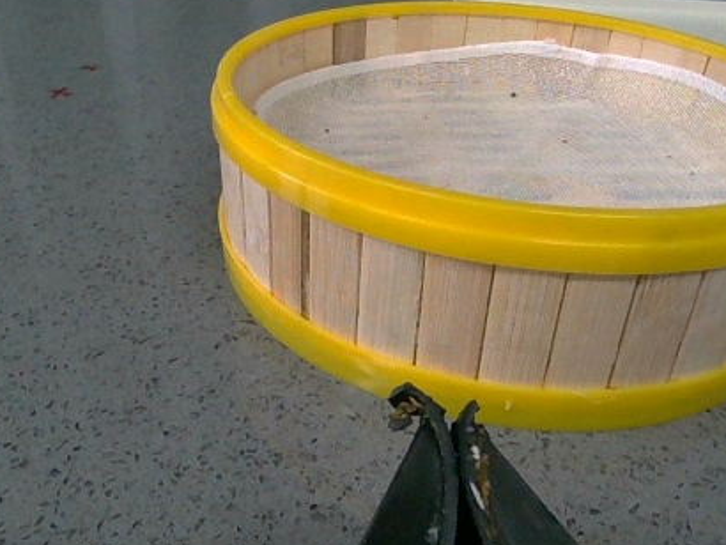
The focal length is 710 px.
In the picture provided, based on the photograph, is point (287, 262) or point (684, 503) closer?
point (684, 503)

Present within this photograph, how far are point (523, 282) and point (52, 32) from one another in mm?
466

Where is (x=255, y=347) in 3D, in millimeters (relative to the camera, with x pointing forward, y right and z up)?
(219, -33, -23)

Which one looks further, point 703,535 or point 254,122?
point 254,122

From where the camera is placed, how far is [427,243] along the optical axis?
0.17 m

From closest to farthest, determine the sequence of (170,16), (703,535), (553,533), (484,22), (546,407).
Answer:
1. (553,533)
2. (703,535)
3. (546,407)
4. (484,22)
5. (170,16)

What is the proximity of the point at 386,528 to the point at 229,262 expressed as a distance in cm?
17.7

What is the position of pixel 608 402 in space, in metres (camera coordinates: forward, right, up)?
(0.186, 0.066, -0.035)

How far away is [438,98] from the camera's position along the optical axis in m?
0.34

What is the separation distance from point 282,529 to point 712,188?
0.20m

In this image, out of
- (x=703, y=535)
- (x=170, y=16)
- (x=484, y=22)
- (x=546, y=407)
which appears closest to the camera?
(x=703, y=535)

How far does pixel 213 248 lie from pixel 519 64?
182 mm

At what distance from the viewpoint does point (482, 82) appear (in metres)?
0.35

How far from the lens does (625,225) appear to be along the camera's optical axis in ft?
0.53

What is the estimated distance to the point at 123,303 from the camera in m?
0.24

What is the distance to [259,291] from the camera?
219 millimetres

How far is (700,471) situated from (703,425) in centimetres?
1.8

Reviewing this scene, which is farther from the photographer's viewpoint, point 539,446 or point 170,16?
point 170,16

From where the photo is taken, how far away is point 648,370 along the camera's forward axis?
185 millimetres

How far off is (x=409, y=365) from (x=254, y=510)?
0.06m

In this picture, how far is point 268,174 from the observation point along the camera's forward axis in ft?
0.63

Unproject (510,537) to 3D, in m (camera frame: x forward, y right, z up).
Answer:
(0.073, 0.016, -0.028)

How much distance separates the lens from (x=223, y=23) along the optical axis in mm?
561
